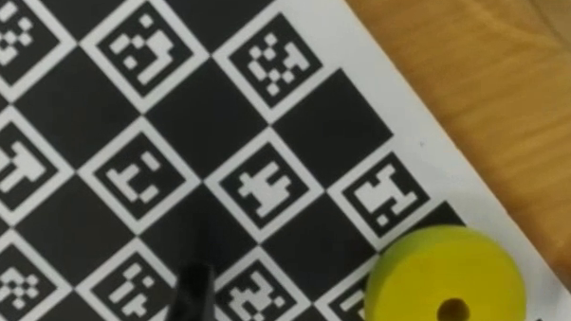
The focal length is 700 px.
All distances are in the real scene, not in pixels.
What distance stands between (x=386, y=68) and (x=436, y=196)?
0.03 metres

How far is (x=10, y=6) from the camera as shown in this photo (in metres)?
0.15

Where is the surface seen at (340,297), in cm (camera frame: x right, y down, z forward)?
(1.3, 3.3, 16.5)

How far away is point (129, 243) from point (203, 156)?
0.03 meters

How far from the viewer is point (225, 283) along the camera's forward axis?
163 mm

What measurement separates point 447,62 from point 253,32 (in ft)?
0.15

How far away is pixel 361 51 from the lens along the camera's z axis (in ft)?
0.50

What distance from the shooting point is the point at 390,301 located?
0.16 m

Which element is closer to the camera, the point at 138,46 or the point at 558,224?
the point at 138,46

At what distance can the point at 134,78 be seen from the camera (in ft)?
0.49

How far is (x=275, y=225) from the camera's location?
0.16 metres

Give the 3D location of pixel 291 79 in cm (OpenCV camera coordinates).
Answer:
(0.1, -1.8, 15.3)

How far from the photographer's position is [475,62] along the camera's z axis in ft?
0.53

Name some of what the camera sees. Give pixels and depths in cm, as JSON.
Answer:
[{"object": "holed yellow disc", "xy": [449, 289], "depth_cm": 15.6}]

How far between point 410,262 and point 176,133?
2.33 inches

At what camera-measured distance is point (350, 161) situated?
0.519ft
